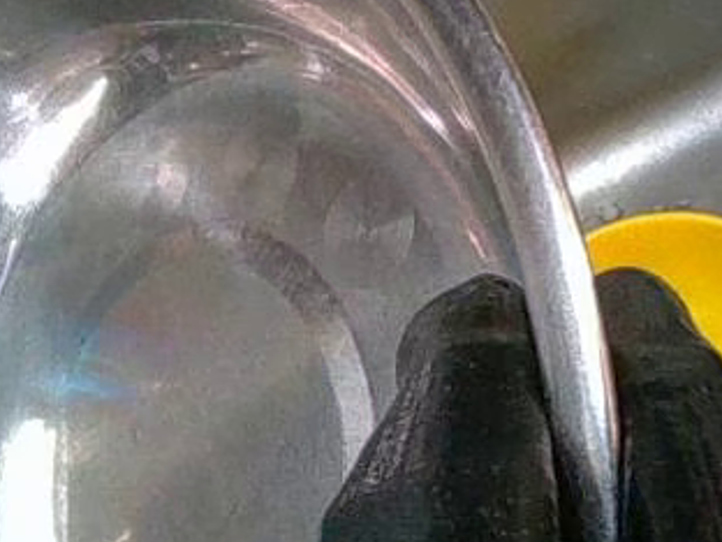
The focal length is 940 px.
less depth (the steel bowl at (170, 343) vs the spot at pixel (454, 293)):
the spot at pixel (454, 293)
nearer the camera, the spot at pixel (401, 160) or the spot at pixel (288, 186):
the spot at pixel (401, 160)
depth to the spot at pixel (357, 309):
0.14 m
